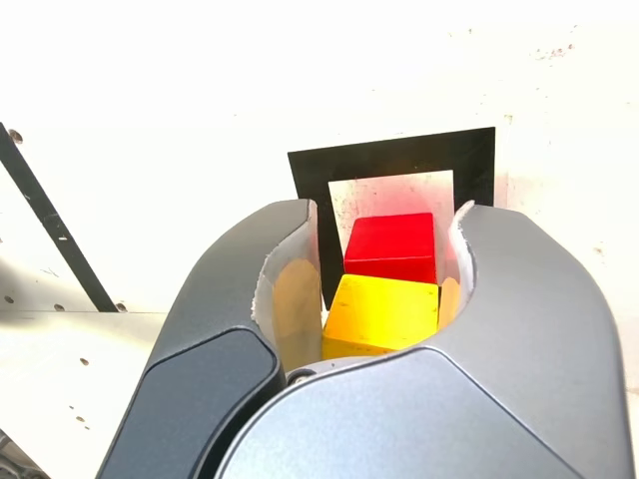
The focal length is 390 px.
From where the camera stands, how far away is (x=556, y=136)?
165mm

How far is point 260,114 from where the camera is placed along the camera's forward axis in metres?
0.191

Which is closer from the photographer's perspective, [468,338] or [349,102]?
[468,338]

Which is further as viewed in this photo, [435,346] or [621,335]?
[621,335]

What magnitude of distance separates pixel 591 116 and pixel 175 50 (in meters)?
0.186

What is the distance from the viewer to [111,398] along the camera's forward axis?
0.380m

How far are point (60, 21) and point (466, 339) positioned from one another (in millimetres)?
231

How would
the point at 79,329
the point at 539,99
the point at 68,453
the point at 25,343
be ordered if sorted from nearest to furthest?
the point at 539,99, the point at 79,329, the point at 25,343, the point at 68,453

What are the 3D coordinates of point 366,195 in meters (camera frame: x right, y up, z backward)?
(0.026, 0.023, -0.201)

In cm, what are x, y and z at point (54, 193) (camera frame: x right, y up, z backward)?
(-17.0, 3.0, -25.0)

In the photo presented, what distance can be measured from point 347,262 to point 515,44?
0.111 m

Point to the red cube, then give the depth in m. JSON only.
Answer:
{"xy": [391, 247], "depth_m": 0.179}

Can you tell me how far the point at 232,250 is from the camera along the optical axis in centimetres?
9.3

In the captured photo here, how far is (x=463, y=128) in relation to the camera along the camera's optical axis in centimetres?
17.3

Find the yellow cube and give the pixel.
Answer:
[383, 314]

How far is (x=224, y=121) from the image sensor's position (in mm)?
197

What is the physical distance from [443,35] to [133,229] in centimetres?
20.9

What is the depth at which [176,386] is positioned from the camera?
0.214 feet

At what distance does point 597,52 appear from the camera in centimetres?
14.7
